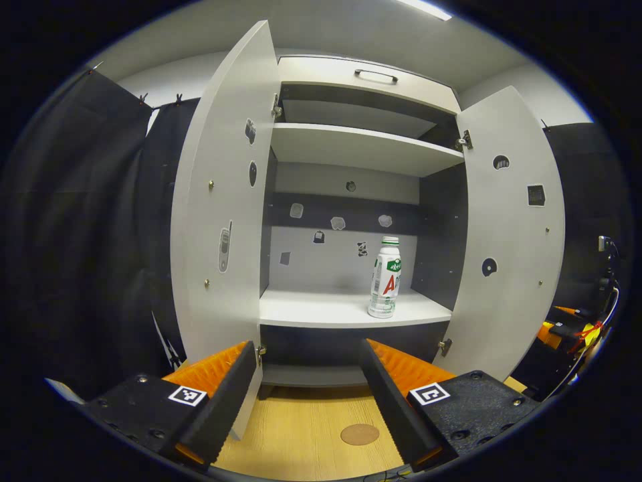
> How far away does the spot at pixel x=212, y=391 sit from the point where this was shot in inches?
2.7in
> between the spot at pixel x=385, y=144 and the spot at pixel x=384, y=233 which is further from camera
The spot at pixel x=384, y=233
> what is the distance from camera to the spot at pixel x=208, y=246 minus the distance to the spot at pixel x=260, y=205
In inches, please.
-6.8in
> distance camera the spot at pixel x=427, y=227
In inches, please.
24.7in
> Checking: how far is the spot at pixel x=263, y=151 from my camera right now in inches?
12.7in
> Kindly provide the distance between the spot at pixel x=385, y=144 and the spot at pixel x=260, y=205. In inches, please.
13.1in
